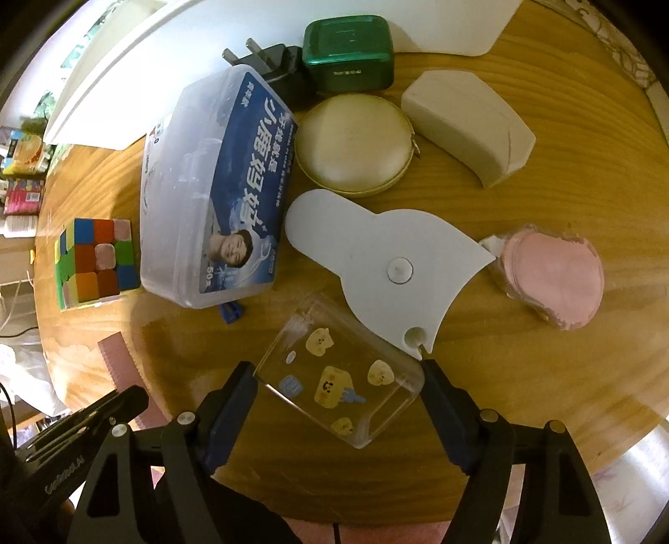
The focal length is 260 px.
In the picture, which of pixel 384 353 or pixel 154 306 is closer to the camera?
pixel 384 353

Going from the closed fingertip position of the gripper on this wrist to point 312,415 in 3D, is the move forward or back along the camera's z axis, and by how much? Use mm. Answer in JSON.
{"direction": "back", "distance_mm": 28}

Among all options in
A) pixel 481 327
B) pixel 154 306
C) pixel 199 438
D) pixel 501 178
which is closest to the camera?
pixel 199 438

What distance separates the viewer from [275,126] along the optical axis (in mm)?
86

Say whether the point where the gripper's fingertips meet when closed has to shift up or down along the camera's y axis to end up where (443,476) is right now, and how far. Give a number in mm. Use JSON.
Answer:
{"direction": "down", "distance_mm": 77}

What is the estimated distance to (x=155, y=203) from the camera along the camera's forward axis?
0.228 ft

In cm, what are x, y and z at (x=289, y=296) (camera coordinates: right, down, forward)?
(-2.4, 0.1, 12.5)

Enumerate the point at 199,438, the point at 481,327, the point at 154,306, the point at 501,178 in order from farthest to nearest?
the point at 154,306, the point at 481,327, the point at 501,178, the point at 199,438

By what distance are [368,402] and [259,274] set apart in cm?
6.8

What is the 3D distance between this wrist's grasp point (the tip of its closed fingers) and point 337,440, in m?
0.047

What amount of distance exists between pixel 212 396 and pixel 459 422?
0.087 metres

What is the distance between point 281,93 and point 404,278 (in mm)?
101

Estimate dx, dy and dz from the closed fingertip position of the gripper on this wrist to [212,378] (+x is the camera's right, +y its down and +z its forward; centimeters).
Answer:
(-7.9, 1.6, 1.2)

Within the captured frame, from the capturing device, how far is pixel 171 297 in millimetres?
73

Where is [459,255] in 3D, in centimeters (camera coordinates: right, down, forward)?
(4.6, -1.5, 9.1)

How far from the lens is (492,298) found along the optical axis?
0.354ft

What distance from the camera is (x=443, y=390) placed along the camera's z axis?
87mm

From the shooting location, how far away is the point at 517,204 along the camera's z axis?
10.0cm

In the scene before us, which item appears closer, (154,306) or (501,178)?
(501,178)

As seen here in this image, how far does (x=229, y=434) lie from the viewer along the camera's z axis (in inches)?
3.00

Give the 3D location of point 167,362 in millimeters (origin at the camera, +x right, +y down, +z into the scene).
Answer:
(-119, 47, 148)

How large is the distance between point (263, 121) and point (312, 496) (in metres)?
0.217

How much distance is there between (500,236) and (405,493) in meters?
0.162

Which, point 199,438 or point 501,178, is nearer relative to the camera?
point 199,438

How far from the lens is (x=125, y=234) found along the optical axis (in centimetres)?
13.4

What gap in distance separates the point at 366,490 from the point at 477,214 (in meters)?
0.174

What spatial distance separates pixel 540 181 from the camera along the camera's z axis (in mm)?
95
